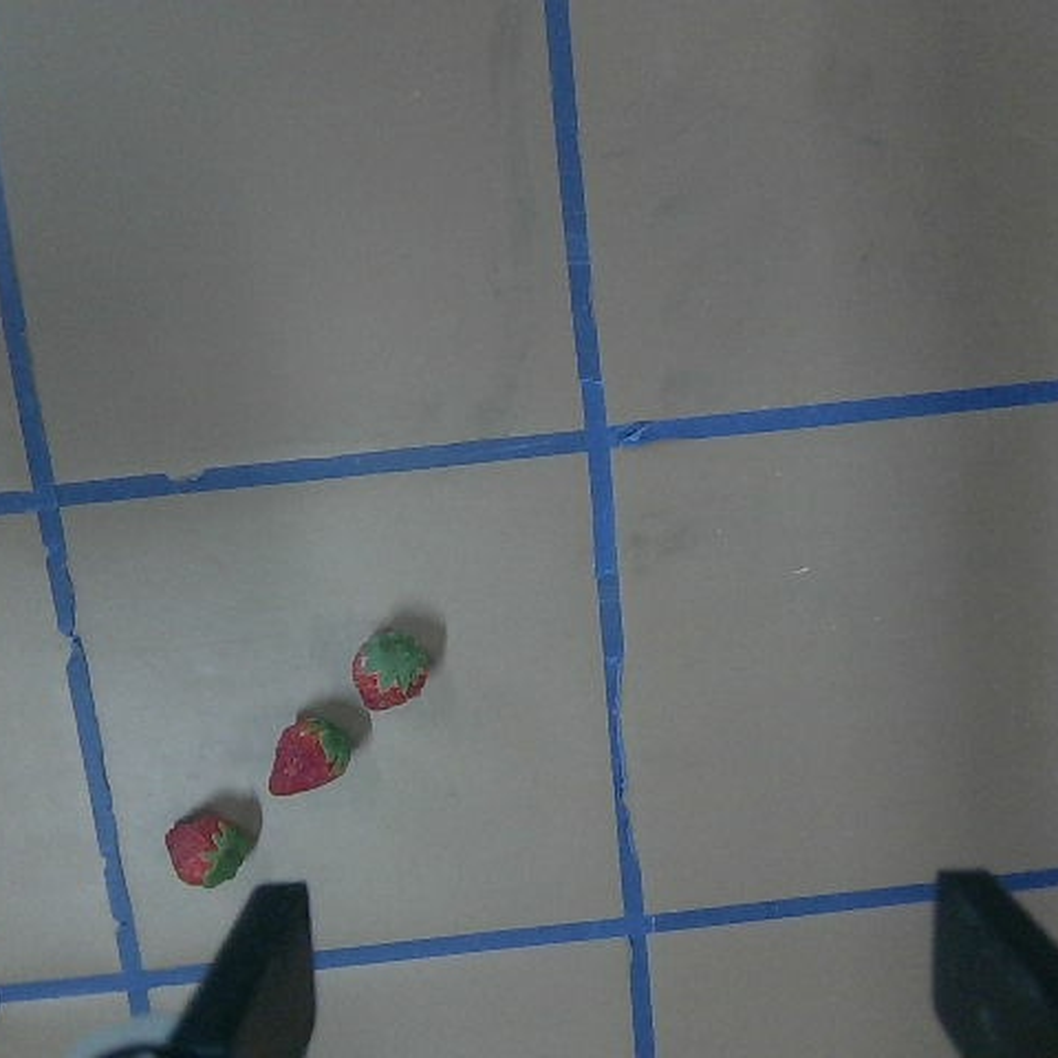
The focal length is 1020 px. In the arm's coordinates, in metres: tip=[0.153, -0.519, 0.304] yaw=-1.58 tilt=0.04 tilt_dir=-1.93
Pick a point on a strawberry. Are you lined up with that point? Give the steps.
Strawberry: at (391, 662)
Where the gripper would land: (544, 581)
Error right in the image ≈ -0.068 m
Error up in the image ≈ -0.032 m
Image right, in the arm's axes = (cos(yaw), sin(yaw)) = (cos(-1.58), sin(-1.58)) = (-0.009, -1.000)
Image up, in the arm's axes = (-sin(yaw), cos(yaw)) = (1.000, -0.009)
Move = error right * image right + error up * image up = -0.068 * (-0.009, -1.000) + (-0.032) * (1.000, -0.009) = (-0.031, 0.068) m
New position = tip + move = (0.153, -0.519) + (-0.031, 0.068) = (0.122, -0.451) m
Distance to move = sqrt((-0.031)^2 + 0.068^2) = 0.075 m
Lined up (within 0.02 m)? 0.075 >= 0.02, so no
